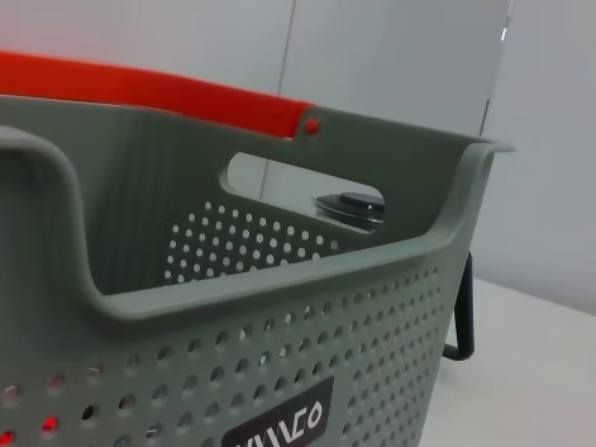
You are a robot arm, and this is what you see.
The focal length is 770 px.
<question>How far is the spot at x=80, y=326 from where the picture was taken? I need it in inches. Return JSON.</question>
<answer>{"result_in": 6.3}</answer>
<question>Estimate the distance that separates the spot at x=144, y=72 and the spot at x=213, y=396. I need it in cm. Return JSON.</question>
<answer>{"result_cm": 31.3}</answer>
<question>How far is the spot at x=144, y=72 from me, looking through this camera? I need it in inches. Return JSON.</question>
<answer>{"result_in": 18.7}</answer>
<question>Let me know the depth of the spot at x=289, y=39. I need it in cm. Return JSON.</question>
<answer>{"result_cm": 61.7}</answer>
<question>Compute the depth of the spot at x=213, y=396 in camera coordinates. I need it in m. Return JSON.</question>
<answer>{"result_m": 0.205}</answer>
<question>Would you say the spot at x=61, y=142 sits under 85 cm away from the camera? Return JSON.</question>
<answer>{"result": true}</answer>
